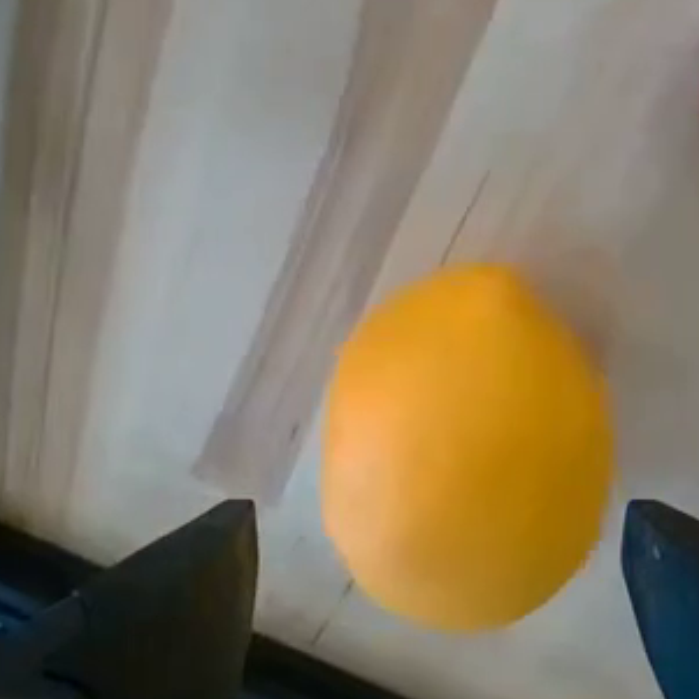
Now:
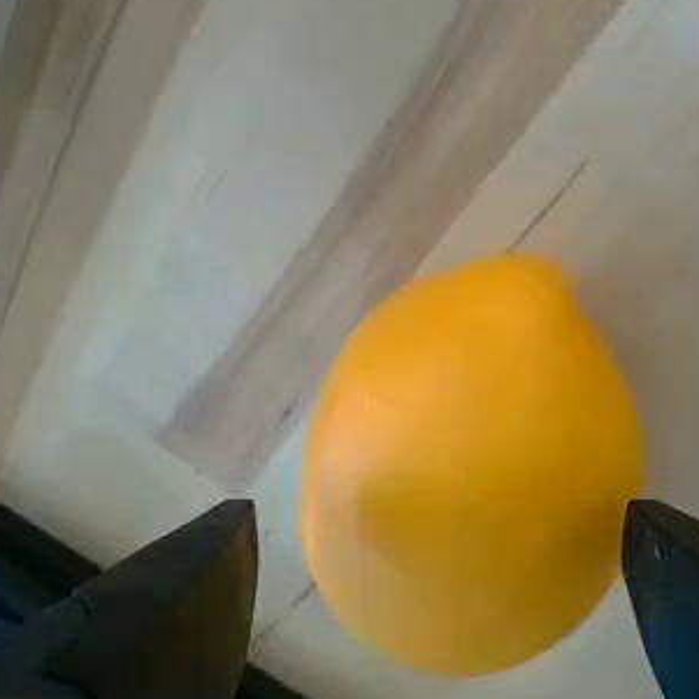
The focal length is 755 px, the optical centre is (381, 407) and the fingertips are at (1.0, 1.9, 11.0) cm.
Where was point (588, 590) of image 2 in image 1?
[578, 536]
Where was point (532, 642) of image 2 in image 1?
[538, 591]
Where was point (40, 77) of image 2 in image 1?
[32, 199]
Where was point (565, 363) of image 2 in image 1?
[524, 347]
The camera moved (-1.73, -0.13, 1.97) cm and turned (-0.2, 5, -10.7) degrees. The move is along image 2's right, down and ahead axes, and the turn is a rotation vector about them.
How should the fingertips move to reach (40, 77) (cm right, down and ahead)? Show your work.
In image 1: (32, 199)
Lens distortion: small
With the camera's turn undone = (32, 199) rotated by (0.2, -5, 10.7) degrees = (-4, 117)
Shift in x = -4 − 40 = -44 px
Pixels from centre = -4 − 381 = -385 px
Depth = (focal length × move right − pixels from centre × move ahead) ÷ shift = (755 × (-1.73) − (-385) × 1.97) ÷ (-44) = (-1306.15 − (-758.45)) ÷ (-44) = -547.7 ÷ (-44) = 12.4 cm
Right of the camera = (x − centre x) × depth ÷ focal length = (40 − 381) × 12.4 ÷ 755 = -5.6 cm
Down from the camera = (y − centre y) × depth ÷ focal length = (77 − 407) × 12.4 ÷ 755 = -5.4 cm
From the fingertips = (right, down, depth) − fingertips = (-5.6, -5.4, 12.4) − (1.0, 1.9, 11.0) = (-6.6, -7.3, 1.4) cm
Between the fingers? no
